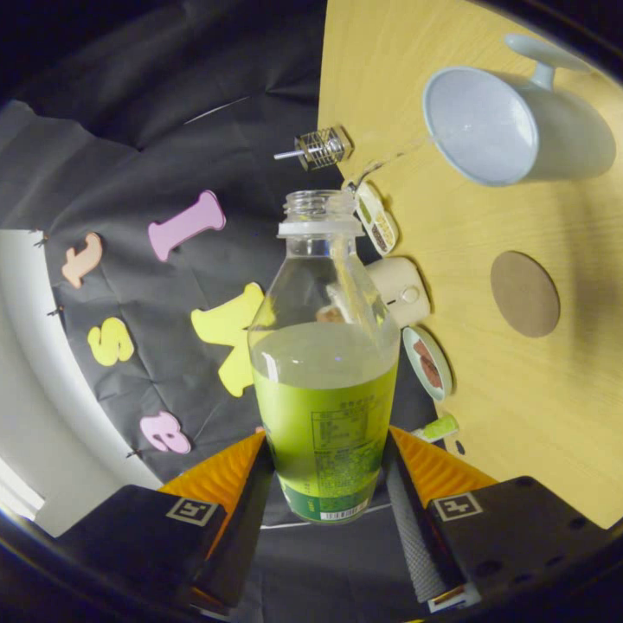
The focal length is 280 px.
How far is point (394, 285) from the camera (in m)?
0.480
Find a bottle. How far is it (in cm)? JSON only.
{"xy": [323, 331], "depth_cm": 9.2}
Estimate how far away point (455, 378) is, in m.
0.669
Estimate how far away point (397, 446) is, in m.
0.113
